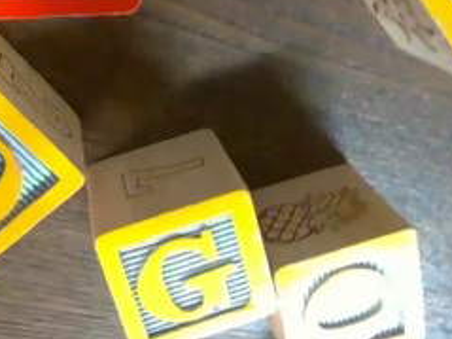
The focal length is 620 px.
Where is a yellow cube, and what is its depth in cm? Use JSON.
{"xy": [173, 213], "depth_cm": 11.3}
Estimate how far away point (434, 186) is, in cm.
15.7
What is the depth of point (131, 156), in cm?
13.8
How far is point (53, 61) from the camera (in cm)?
13.1
